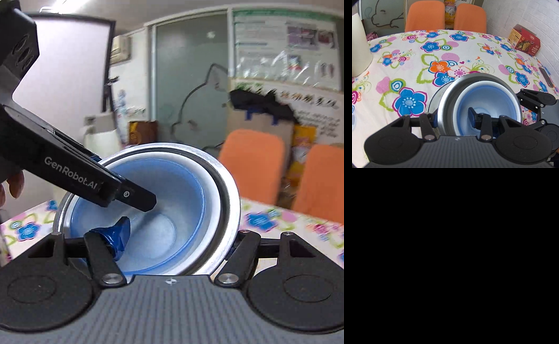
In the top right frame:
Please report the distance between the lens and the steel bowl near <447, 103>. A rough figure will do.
approx. 12 cm
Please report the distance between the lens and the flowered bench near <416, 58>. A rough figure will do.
approx. 29 cm
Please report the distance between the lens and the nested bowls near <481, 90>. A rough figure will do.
approx. 15 cm
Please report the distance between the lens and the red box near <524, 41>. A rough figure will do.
approx. 47 cm
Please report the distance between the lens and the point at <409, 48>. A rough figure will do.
approx. 32 cm
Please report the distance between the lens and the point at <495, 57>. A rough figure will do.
approx. 39 cm
